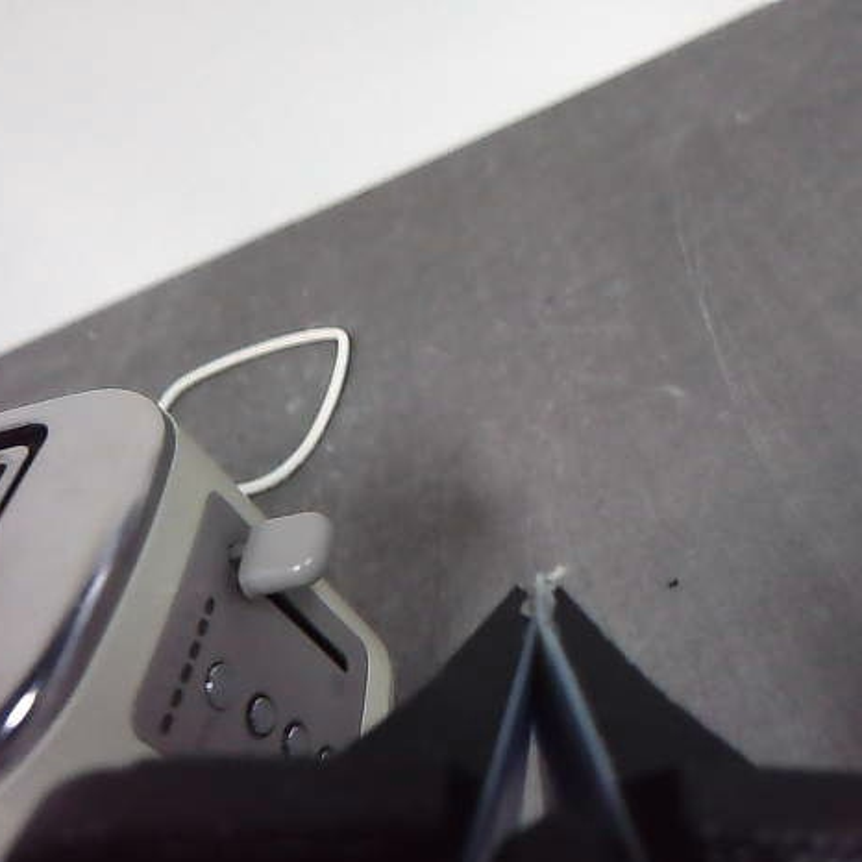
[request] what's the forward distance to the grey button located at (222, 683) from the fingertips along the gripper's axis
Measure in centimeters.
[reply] 9.6
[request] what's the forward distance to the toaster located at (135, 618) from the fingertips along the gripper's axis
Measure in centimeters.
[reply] 8.1
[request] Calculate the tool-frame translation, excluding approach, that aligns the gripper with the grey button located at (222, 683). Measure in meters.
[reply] left by 0.100 / down by 0.089
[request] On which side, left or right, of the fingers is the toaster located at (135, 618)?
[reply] left
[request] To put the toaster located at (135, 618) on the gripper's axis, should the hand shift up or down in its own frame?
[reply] down
